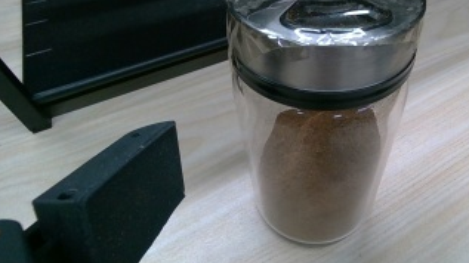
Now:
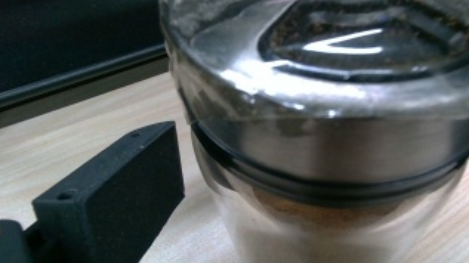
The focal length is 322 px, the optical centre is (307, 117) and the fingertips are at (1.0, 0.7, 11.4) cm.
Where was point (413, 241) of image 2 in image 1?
[391, 194]
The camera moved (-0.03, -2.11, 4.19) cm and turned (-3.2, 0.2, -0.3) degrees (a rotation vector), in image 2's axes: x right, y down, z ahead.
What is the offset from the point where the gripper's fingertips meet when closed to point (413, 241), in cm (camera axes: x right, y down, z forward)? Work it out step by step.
In image 1: (391, 194)
Lens distortion: small
Corrected for the turn = (391, 194) rotated by (3.2, -0.2, 0.3) degrees = (388, 176)
Shift in y = 176 - 241 = -65 px
Pixels from centre = 176 - 117 = 59 px
Depth = (focal length * move down - pixels from centre * move ahead) / shift = (322 * (-2.11) - 59 * 4.19) / (-65) = (-679.42 - 247.21) / (-65) = -926.63 / (-65) = 14.3 cm
Right of the camera = (x - centre x) * depth / focal length = (413 - 307) * 14.3 / 322 = 4.7 cm
Down from the camera = (y - centre y) * depth / focal length = (241 - 117) * 14.3 / 322 = 5.5 cm
Offset = (right, down, depth) - fingertips = (4.7, 5.5, 14.3) - (1.0, 0.7, 11.4) = (3.7, 4.8, 2.9) cm
Between the fingers? no
